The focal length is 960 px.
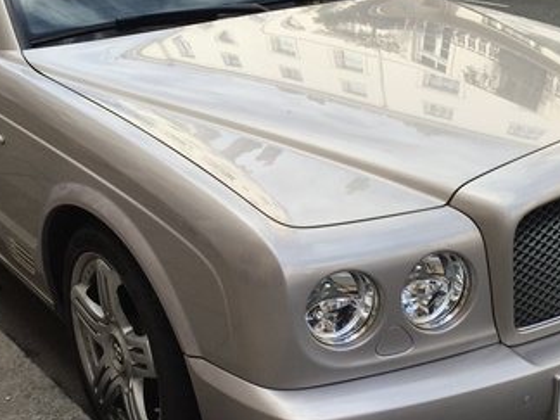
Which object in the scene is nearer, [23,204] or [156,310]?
[156,310]

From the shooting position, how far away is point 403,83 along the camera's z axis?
9.30 ft

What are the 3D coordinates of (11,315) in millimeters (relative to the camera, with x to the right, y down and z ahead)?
(-1088, 425, 3910)

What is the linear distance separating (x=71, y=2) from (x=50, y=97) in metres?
0.58

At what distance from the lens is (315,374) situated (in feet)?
7.09

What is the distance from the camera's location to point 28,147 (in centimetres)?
299

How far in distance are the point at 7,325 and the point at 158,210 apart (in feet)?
5.56

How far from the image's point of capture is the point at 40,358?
11.8 ft

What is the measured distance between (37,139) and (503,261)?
1479mm

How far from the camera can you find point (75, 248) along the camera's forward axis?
9.34ft

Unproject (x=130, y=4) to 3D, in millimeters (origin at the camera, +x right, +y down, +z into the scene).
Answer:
(-534, -734, 3396)

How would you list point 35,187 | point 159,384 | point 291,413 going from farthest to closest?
point 35,187 → point 159,384 → point 291,413

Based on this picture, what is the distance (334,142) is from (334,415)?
0.72m

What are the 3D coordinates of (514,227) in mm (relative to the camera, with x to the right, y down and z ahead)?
(541, 39, 2227)

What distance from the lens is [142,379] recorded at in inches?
105

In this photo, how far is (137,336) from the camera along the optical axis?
8.71 ft

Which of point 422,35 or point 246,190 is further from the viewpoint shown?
point 422,35

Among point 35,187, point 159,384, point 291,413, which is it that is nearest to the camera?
point 291,413

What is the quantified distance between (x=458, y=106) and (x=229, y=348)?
97cm

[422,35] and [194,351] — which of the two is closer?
[194,351]

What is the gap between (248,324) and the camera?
2.17m

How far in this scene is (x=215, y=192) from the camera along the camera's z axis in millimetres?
2274

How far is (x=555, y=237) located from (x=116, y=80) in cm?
138
